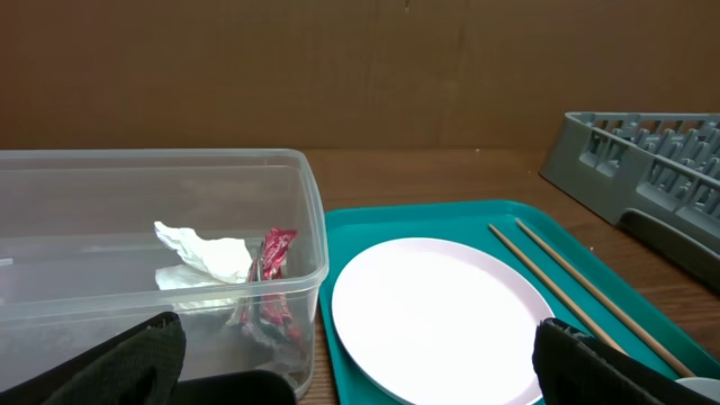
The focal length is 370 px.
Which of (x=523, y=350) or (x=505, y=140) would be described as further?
(x=505, y=140)

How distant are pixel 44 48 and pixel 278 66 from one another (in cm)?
29.2

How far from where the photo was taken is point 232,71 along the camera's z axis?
1.707 feet

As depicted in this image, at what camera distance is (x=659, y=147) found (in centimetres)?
57.2

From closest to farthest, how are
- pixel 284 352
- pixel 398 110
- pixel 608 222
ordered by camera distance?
pixel 284 352, pixel 608 222, pixel 398 110

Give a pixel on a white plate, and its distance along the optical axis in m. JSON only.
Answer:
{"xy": [439, 314], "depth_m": 0.314}

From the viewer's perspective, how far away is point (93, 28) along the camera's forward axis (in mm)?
460

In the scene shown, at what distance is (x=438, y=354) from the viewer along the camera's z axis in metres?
0.279

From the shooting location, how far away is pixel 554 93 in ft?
2.125

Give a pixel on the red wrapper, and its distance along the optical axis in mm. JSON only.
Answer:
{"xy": [270, 270], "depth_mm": 295}

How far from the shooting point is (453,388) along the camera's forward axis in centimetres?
25.6

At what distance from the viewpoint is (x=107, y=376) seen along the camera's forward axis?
0.221 ft

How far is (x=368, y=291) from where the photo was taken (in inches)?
12.69

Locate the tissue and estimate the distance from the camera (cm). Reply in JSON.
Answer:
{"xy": [208, 255], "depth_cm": 29.3}

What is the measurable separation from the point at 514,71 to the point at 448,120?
134 millimetres

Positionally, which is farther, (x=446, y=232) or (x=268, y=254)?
(x=446, y=232)

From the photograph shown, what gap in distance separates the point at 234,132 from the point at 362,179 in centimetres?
21.7

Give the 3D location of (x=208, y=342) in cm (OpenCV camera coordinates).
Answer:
(-8.4, 7.7, 20.1)

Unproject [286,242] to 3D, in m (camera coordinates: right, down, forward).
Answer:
(-0.064, 0.033, 0.315)

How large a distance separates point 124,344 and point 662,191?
54.2 cm
